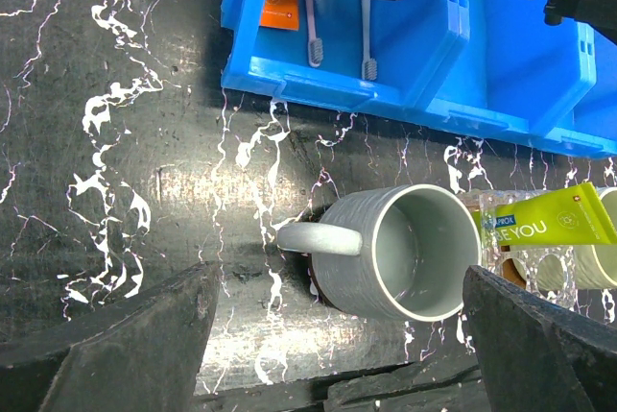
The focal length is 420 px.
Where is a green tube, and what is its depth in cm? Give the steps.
Position in the image: (557, 219)
Edge pixels: (494, 215), (606, 213)
Apparent size = √((606 − 494)² + (215 − 213)²) = 112 px
Physical size ≈ 7.4 cm
Depth = focal length × physical size / apparent size = 420 × 7.4 / 112 = 27.8 cm
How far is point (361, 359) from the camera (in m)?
0.370
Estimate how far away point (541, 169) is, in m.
0.500
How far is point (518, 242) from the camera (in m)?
0.306
